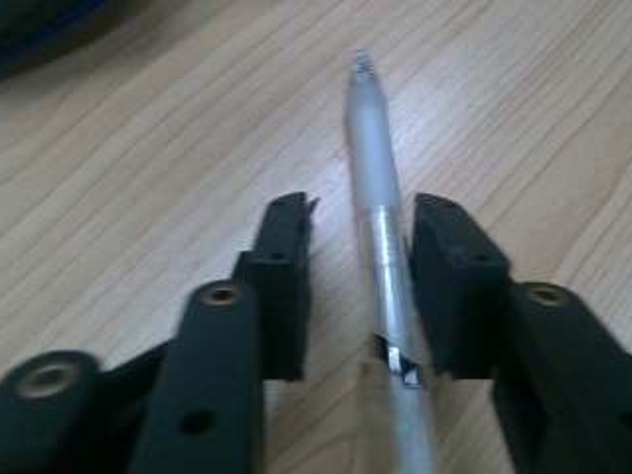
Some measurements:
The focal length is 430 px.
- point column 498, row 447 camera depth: 0.097 m.
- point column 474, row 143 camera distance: 0.124 m.
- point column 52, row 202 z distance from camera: 0.120 m.
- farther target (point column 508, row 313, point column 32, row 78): Point column 32, row 78.
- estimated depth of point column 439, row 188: 0.120 m.
